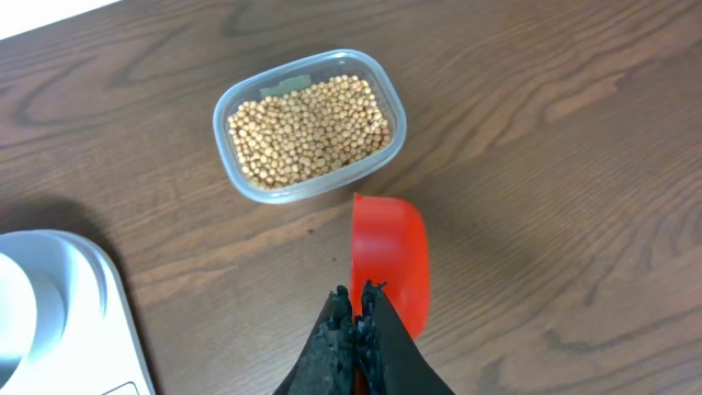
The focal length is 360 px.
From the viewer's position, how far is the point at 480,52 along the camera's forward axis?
1.356ft

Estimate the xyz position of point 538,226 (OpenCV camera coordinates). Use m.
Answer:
(0.192, 0.031, 0.358)

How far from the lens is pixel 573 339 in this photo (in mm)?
329

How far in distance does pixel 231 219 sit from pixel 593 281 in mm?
359

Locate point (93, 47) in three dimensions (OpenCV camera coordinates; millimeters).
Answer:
(-289, -168, 401)

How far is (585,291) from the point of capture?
1.120 ft

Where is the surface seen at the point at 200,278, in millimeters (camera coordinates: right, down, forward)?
(-139, 78, 335)

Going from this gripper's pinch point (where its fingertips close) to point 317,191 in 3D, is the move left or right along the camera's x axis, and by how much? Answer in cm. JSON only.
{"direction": "left", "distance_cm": 2.5}

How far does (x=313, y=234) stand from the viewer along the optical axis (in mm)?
350

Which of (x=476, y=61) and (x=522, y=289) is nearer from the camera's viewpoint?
(x=522, y=289)

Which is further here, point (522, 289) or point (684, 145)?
point (684, 145)

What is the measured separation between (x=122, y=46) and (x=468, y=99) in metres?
0.397

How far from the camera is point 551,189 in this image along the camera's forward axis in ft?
1.211

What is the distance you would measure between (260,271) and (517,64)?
14.39 inches

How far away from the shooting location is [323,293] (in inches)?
13.19

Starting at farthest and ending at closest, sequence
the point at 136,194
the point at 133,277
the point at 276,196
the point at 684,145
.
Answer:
1. the point at 684,145
2. the point at 136,194
3. the point at 133,277
4. the point at 276,196

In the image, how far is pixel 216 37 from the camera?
16.08 inches

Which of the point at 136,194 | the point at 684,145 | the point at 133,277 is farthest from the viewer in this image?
the point at 684,145

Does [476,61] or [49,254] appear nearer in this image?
[49,254]

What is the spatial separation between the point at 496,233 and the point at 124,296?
355 millimetres

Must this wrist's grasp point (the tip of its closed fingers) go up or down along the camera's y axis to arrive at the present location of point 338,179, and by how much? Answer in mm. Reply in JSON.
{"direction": "up", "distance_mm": 48}

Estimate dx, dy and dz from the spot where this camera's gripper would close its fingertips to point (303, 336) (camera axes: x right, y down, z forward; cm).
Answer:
(-4.0, 9.4, 22.9)

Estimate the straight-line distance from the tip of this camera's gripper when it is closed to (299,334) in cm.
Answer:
25.1

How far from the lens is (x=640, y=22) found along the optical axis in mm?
431

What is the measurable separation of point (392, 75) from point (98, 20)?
0.348 m

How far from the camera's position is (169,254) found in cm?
34.1

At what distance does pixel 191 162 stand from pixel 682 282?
1.656 ft
